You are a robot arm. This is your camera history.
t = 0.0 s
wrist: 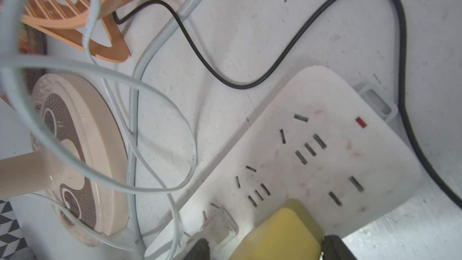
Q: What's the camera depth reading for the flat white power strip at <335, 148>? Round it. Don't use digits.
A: Eleven centimetres
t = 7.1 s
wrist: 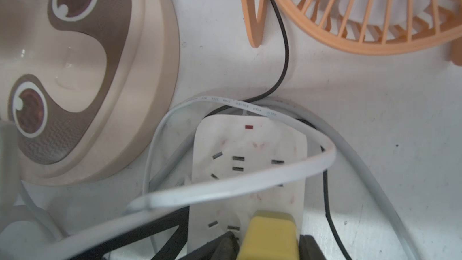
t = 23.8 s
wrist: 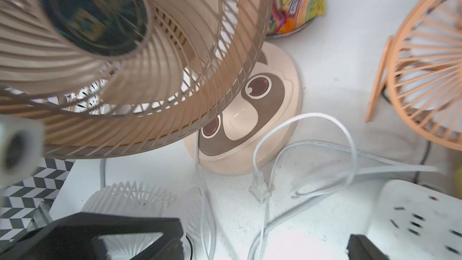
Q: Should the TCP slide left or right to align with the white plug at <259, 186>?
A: Right
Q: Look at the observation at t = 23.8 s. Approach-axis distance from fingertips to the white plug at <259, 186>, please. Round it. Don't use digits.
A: Fourteen centimetres
